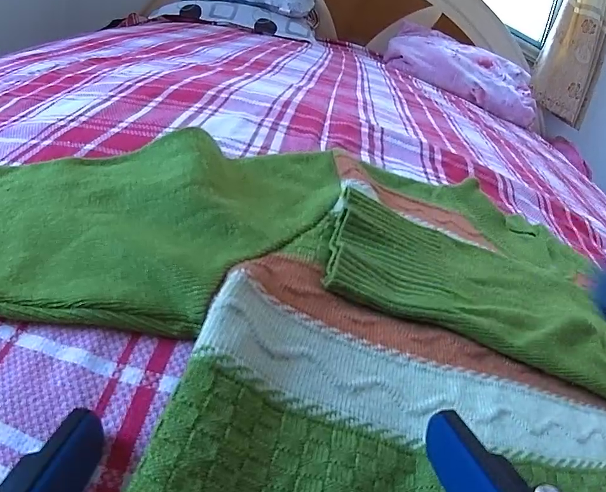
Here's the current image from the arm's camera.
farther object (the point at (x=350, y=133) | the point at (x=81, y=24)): The point at (x=81, y=24)
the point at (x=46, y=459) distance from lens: 0.066 m
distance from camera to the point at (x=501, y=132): 0.820 m
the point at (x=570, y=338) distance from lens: 0.175 m
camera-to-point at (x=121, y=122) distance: 0.291 m
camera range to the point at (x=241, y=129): 0.319 m
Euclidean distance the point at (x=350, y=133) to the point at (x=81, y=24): 1.878 m
